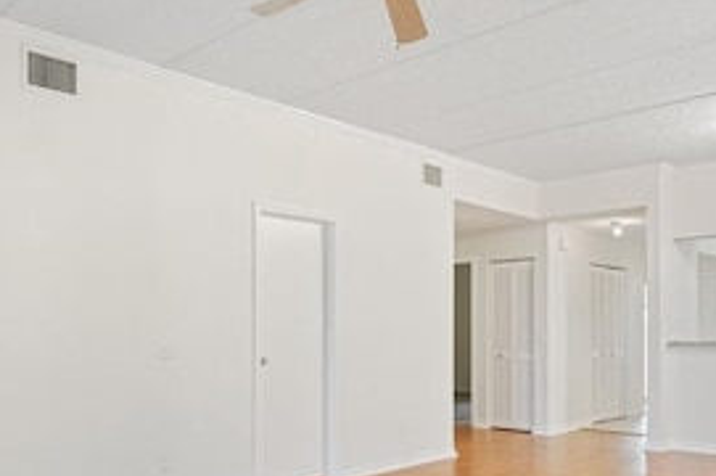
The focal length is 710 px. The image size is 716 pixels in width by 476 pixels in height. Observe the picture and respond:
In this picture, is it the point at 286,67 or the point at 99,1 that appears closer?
the point at 99,1

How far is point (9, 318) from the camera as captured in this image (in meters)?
3.74

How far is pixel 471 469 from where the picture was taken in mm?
6206

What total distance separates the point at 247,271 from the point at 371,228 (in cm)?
150

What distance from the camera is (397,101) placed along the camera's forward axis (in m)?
5.48

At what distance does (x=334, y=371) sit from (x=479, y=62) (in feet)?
8.40

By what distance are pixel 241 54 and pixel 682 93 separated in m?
3.15

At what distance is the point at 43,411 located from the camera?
12.5 feet

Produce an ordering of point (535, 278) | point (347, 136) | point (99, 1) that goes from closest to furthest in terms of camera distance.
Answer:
point (99, 1)
point (347, 136)
point (535, 278)

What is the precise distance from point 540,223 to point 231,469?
516 cm

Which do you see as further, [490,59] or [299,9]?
[490,59]

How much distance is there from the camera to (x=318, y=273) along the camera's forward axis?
5806 mm

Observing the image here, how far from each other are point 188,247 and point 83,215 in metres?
0.77

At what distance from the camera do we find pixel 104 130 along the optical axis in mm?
4346

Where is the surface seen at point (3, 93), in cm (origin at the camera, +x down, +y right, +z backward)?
(-78, -198, -391)

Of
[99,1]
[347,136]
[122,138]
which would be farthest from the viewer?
[347,136]

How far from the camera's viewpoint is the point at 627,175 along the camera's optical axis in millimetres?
7886

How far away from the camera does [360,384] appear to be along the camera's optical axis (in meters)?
5.94

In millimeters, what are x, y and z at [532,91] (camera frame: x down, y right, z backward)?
(-984, 1186, -5289)

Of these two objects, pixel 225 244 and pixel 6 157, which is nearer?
pixel 6 157

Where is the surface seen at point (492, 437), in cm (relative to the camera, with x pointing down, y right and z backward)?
(232, 152, -811)

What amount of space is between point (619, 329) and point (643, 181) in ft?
10.1

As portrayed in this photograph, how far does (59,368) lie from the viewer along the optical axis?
12.8 feet
